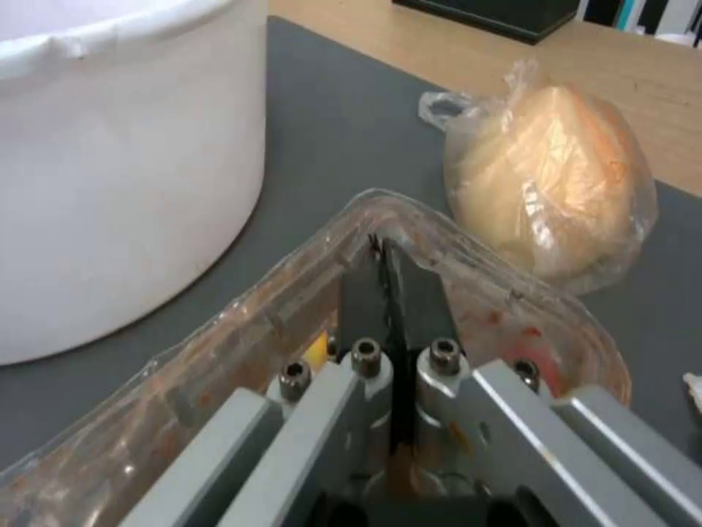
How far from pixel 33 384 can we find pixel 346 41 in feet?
1.149

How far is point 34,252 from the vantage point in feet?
0.378

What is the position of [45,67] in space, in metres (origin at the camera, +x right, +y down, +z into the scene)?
(-0.077, -0.036, 0.091)

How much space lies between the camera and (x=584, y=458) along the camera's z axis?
0.204 ft

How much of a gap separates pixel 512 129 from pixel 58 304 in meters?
0.188

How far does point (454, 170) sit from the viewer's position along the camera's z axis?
0.174 m

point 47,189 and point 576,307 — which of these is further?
point 576,307

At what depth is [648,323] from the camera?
15.1cm

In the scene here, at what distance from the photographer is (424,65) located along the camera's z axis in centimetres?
34.3

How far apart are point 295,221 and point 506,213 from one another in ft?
0.348

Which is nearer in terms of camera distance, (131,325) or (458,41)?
(131,325)

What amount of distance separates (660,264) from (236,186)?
0.210 metres

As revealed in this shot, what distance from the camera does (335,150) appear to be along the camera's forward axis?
0.240m

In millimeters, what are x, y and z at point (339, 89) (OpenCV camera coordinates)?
(-9, -107, 299)

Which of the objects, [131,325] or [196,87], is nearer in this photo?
[196,87]

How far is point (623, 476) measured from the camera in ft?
0.219

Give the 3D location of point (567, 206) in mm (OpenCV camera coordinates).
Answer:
(90, -17, 147)

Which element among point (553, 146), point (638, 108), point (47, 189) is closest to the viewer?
point (47, 189)

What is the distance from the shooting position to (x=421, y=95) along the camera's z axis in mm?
291

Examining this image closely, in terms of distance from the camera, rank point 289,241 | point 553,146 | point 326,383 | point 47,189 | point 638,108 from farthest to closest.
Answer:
point 638,108 > point 289,241 > point 553,146 > point 47,189 > point 326,383

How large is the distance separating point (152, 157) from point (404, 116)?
0.189 meters

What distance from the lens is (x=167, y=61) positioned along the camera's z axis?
0.114 m

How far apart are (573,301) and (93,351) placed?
20.6 centimetres
